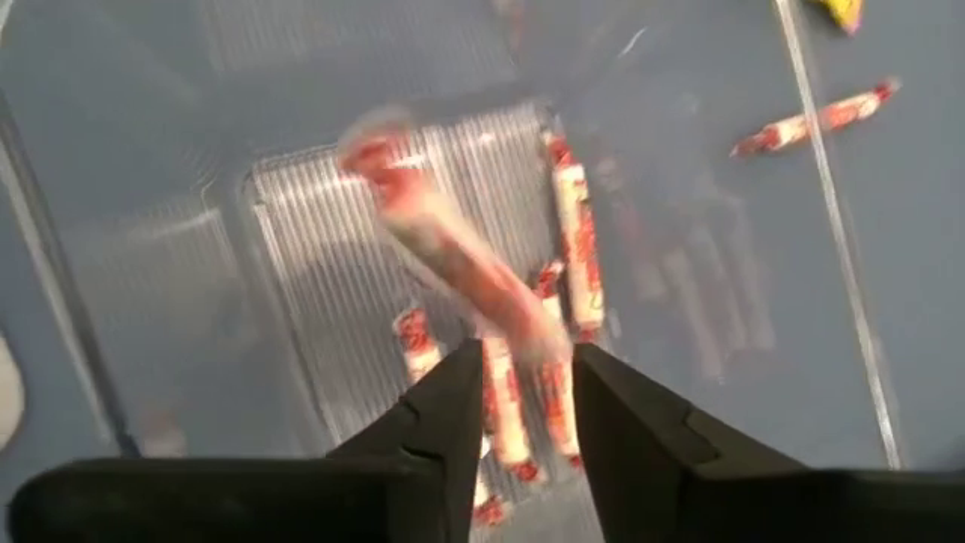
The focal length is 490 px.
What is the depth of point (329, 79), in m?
0.18
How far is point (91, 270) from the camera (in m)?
0.16
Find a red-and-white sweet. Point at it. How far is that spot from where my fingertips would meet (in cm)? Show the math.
Where the fingertips would meet: pixel (533, 357), depth ≈ 10.9 cm
Red-and-white sweet: pixel (575, 210), depth ≈ 19.4 cm
Ahead = object depth − fingertip depth = 19.4 − 10.9 = 8.5 cm
Right of the fingertips ≈ 2.5 cm
Down from the fingertips ≈ -4.4 cm
Straight-line distance = √(ahead² + right² + down²) = √(8.5² + 2.5² + (-4.4)²) = 9.9 cm
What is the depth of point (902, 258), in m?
0.26
